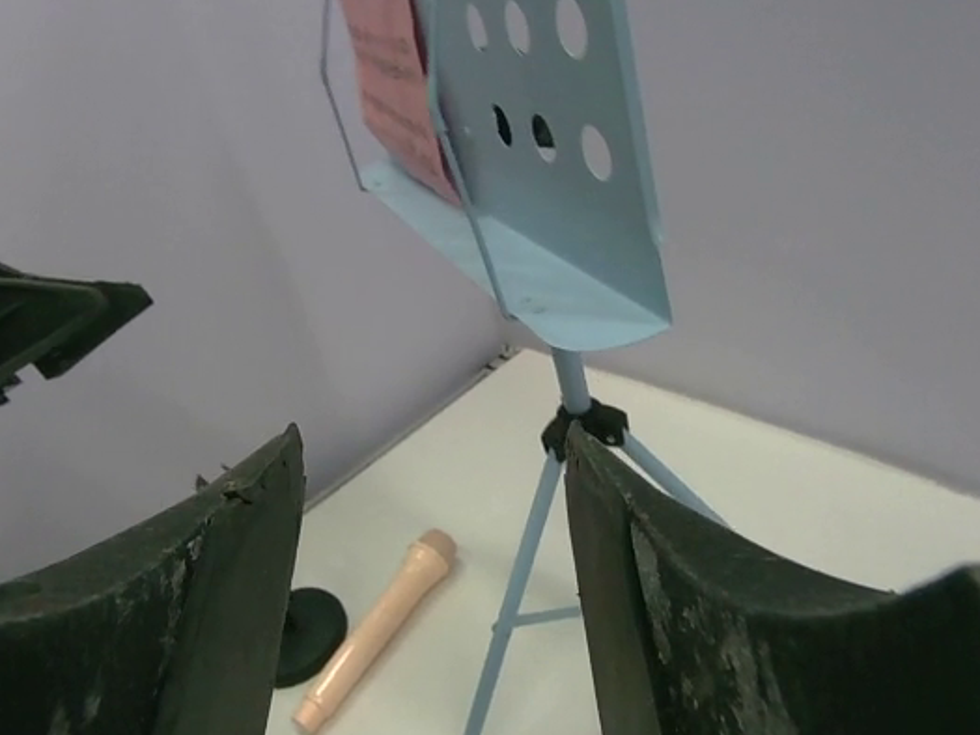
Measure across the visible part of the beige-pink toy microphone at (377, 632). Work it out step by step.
Real size ≈ 22.8 cm
Endpoints: (307, 732), (447, 534)
Size in the image = √((447 - 307)² + (732 - 534)²) = 242 px
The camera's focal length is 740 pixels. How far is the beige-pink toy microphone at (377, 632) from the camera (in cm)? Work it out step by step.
Distance from the camera = focal length · real size / size in the image = 740 · 22.8 / 242 = 69.7 cm
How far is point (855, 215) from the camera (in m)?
0.639
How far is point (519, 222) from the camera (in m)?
0.358
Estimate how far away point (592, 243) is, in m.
0.291
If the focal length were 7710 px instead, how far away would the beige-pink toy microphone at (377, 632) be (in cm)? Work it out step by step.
Distance from the camera = focal length · real size / size in the image = 7710 · 22.8 / 242 = 726.4 cm
